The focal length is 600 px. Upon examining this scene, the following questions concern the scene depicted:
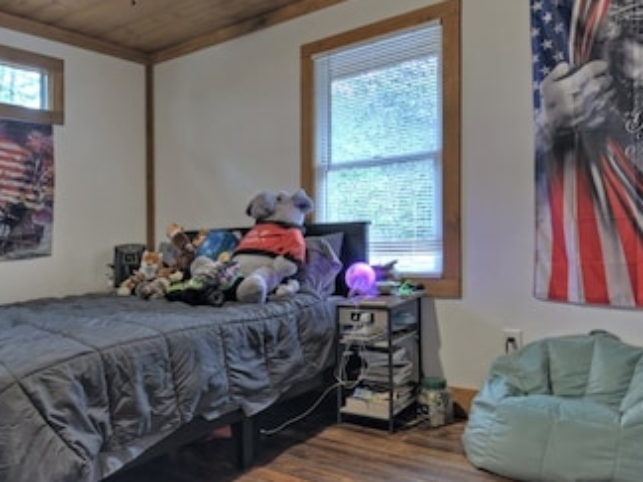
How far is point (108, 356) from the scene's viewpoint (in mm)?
1954

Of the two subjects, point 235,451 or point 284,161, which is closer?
point 235,451

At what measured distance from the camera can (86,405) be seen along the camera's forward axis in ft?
5.98

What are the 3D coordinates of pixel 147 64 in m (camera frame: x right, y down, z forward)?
(-1.38, -1.40, 4.66)

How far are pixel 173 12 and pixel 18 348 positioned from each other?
270cm

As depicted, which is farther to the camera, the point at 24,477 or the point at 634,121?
the point at 634,121

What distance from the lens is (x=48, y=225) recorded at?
3946 mm

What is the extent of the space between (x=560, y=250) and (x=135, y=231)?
305 cm

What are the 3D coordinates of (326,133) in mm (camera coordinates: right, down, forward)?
(19, -674, 3790)

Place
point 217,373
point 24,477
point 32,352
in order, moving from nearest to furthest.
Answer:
point 24,477 < point 32,352 < point 217,373

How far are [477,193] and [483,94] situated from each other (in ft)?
1.67

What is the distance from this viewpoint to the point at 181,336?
2.26 meters

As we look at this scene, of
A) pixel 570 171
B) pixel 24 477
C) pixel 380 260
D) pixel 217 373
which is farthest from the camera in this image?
pixel 380 260

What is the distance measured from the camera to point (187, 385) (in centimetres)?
221

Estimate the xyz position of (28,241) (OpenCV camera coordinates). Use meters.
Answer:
(-1.93, 0.00, 3.82)

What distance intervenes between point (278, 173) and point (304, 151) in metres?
0.26

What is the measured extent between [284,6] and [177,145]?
1322mm

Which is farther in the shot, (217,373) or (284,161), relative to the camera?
(284,161)

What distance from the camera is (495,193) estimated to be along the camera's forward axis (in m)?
3.14

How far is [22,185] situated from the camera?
377cm

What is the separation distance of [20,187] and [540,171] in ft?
10.1

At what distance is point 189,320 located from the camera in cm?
244

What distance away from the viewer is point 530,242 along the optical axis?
3.04 metres
